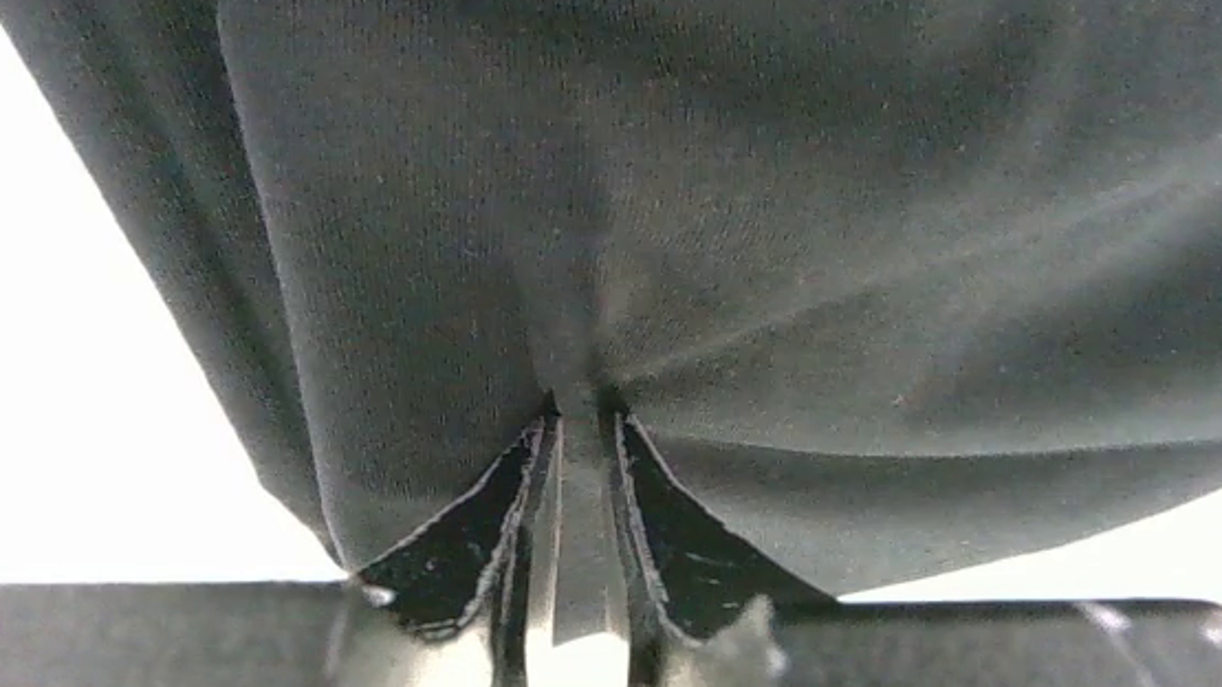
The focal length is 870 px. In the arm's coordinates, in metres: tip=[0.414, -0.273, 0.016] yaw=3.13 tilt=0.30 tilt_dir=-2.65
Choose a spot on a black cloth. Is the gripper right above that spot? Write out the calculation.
Black cloth: at (828, 122)
Spot straight below the gripper: (575, 430)
Error right in the image ≈ 0.027 m
Error up in the image ≈ 0.063 m
Image right, in the arm's axes = (cos(yaw), sin(yaw)) = (cos(3.13), sin(3.13)) = (-1.000, 0.012)
Image up, in the arm's axes = (-sin(yaw), cos(yaw)) = (-0.012, -1.000)
Move = error right × image right + error up × image up = 0.027 × (-1.000, 0.012) + 0.063 × (-0.012, -1.000) = (-0.028, -0.063) m
Target = tip + move = (0.414, -0.273) + (-0.028, -0.063) = (0.386, -0.336) m
Length of the move = √((-0.028)² + (-0.063)²) = 0.069 m
Lined up (within 0.02 m)? 0.069 ≥ 0.02, so no
